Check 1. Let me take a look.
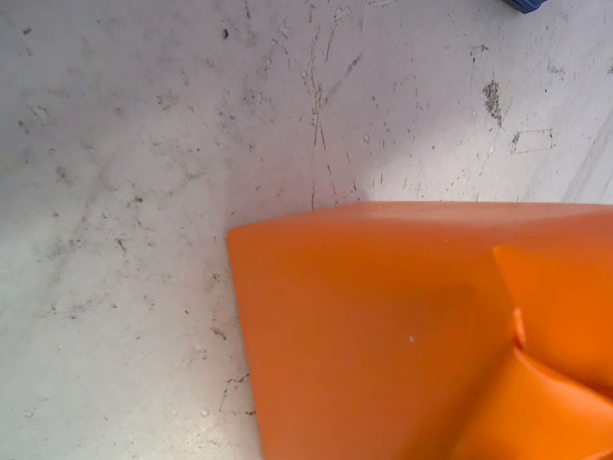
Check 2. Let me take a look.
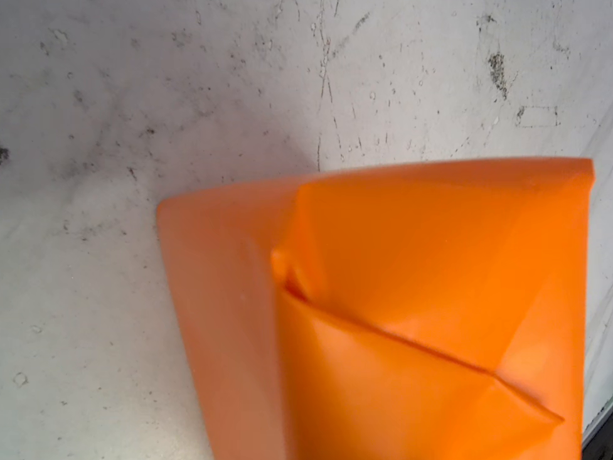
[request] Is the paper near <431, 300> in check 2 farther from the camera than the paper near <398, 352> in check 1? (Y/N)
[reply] N
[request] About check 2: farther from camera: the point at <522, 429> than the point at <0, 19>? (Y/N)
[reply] N
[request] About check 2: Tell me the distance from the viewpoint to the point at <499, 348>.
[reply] 8.0 cm
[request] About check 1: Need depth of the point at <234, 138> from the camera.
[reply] 18.6 cm
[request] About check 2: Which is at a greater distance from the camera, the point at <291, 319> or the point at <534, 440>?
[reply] the point at <534, 440>
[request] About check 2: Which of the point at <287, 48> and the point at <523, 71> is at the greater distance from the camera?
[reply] the point at <523, 71>
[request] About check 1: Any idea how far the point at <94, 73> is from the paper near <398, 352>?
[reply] 13.6 cm
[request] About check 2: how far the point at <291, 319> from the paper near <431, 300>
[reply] 2.5 cm
